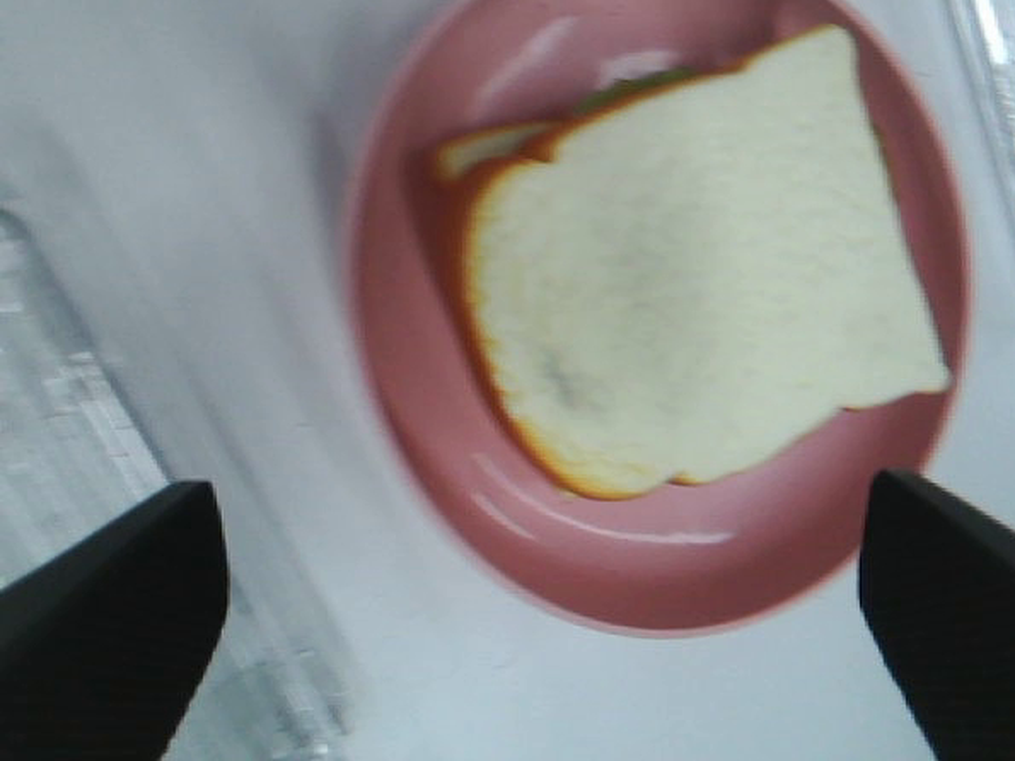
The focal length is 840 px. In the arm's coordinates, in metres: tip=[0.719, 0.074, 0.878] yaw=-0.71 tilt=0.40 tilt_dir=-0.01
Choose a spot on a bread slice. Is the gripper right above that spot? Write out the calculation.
Bread slice: at (688, 282)
Spot straight below the gripper: (398, 377)
Gap right in the image ≈ 0.070 m
Gap up in the image ≈ 0.029 m
Image right, in the arm's axes = (cos(yaw), sin(yaw)) = (cos(-0.71), sin(-0.71)) = (0.758, -0.652)
Image up, in the arm's axes = (-sin(yaw), cos(yaw)) = (0.652, 0.758)
Move = gap right × image right + gap up × image up = 0.070 × (0.758, -0.652) + 0.029 × (0.652, 0.758) = (0.072, -0.024) m
Goal = tip + move = (0.719, 0.074) + (0.072, -0.024) = (0.791, 0.050) m
Distance to move = √(0.072² + (-0.024)²) = 0.076 m
Lined up (within 0.02 m)? 0.076 ≥ 0.02, so no
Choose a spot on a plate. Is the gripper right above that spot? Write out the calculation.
Plate: at (700, 557)
Spot straight below the gripper: (398, 377)
Gap right in the image ≈ 0.104 m
Gap up in the image ≈ -0.067 m
Image right, in the arm's axes = (cos(yaw), sin(yaw)) = (cos(-0.71), sin(-0.71)) = (0.758, -0.652)
Image up, in the arm's axes = (-sin(yaw), cos(yaw)) = (0.652, 0.758)
Move = gap right × image right + gap up × image up = 0.104 × (0.758, -0.652) + (-0.067) × (0.652, 0.758) = (0.035, -0.119) m
Goal = tip + move = (0.719, 0.074) + (0.035, -0.119) = (0.754, -0.045) m
Distance to move = √(0.035² + (-0.119)²) = 0.124 m
Lined up (within 0.02 m)? 0.124 ≥ 0.02, so no
